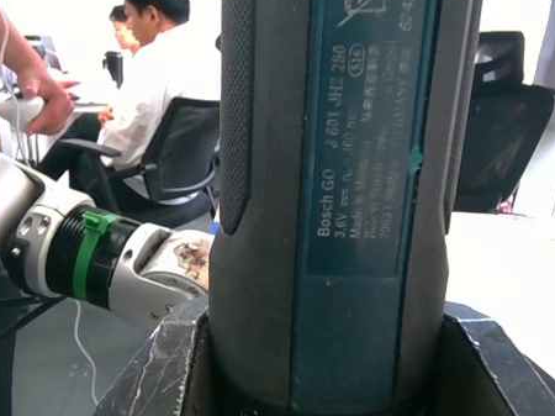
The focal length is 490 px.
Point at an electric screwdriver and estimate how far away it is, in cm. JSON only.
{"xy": [348, 54], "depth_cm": 5.7}
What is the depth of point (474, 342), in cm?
7.0
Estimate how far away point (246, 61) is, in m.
0.061
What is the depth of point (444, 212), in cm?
6.6
